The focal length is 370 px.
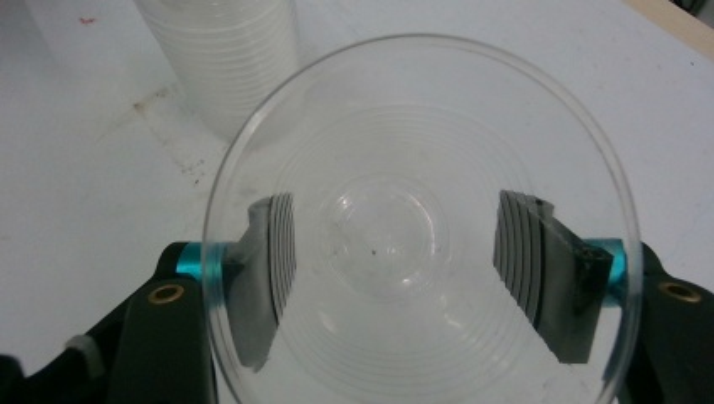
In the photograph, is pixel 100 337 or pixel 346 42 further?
pixel 346 42

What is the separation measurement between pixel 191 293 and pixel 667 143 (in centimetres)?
30.7

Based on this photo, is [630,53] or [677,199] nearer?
[677,199]

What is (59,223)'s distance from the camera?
0.204 metres

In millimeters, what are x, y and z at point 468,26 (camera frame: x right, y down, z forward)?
(87, -136, 283)

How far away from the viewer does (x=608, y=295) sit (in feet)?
0.218

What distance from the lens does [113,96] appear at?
0.789 feet

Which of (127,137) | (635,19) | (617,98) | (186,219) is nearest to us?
(186,219)

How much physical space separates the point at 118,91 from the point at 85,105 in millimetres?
22

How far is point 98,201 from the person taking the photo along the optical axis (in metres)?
0.211

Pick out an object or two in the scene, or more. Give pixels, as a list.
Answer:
- cup (416,228)

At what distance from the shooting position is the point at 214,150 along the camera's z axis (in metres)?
0.227

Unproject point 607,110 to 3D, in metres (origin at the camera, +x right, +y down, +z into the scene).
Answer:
(0.177, -0.064, 0.256)

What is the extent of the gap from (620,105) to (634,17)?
3.82 inches

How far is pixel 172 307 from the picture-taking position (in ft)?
0.205

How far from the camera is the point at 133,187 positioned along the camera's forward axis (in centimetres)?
21.5

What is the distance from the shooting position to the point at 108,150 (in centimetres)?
22.4

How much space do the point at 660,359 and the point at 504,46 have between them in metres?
0.273
